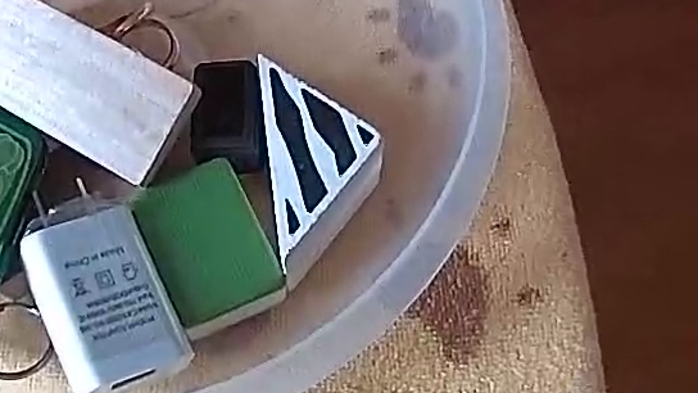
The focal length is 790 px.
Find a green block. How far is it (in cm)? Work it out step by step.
Position in the image: (214, 245)
Endpoints: (175, 175), (243, 319)
Size in pixels = sqrt((243 - 175)^2 + (319 - 175)^2) = 159 px
True size ≈ 4.2 cm
Distance from the camera = focal length * true size / size in pixels = 790 * 4.2 / 159 = 20.9 cm
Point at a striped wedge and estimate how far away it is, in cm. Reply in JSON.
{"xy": [317, 156], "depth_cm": 19.7}
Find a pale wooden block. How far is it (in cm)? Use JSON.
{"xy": [41, 78], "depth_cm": 20.2}
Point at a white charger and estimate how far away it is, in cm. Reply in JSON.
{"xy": [112, 303], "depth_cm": 18.6}
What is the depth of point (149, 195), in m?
0.207
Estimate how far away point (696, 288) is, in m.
0.867
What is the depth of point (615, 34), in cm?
103.8
